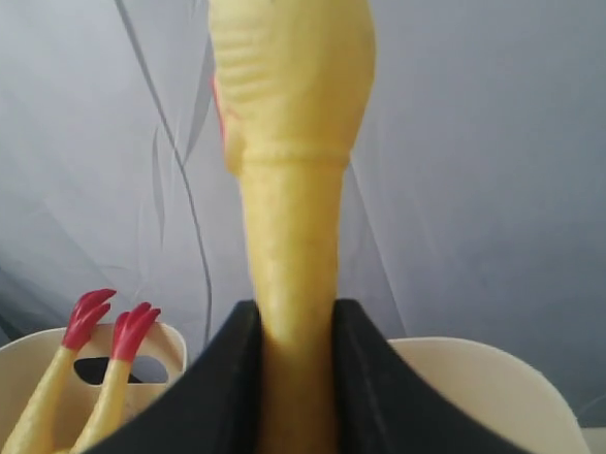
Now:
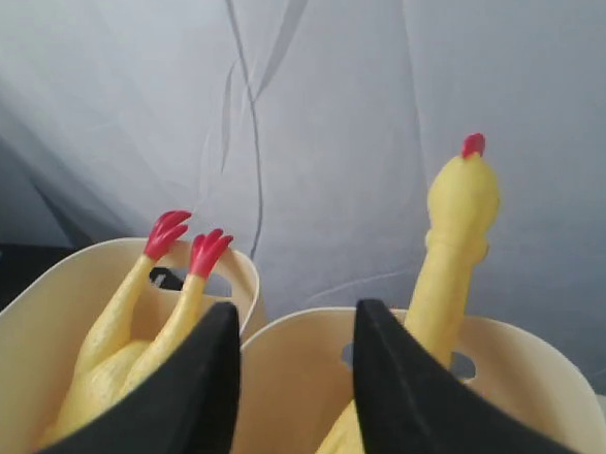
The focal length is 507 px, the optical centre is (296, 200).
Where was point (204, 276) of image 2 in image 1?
[129, 359]
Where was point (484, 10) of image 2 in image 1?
[393, 40]
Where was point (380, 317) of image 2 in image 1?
on the gripper
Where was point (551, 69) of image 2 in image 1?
[471, 89]
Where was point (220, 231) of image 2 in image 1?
[147, 305]
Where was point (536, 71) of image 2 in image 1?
[456, 94]
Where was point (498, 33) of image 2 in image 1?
[411, 61]
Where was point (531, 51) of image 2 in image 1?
[446, 74]
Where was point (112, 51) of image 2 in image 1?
[28, 134]
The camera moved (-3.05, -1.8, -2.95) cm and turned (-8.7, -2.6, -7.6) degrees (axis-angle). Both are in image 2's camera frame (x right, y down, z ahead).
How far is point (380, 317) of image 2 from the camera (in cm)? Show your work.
Same point in image 1: it moves with the camera, so can't triangulate
Estimated depth ≈ 10.5 cm
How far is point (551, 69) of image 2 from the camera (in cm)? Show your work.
Same point in image 1: (471, 89)
Lens distortion: small
Corrected for the turn = (471, 89) rotated by (8.7, 2.6, 7.6) degrees = (525, 30)
Shift in y = 30 - 69 = -39 px
Pixels from centre = 30 - 200 = -170 px
Depth = (focal length * move down - pixels from centre * move ahead) / shift = (507 * (-1.8) - (-170) * (-2.95)) / (-39) = (-912.6 - 501.5) / (-39) = -1414.1 / (-39) = 36.3 cm
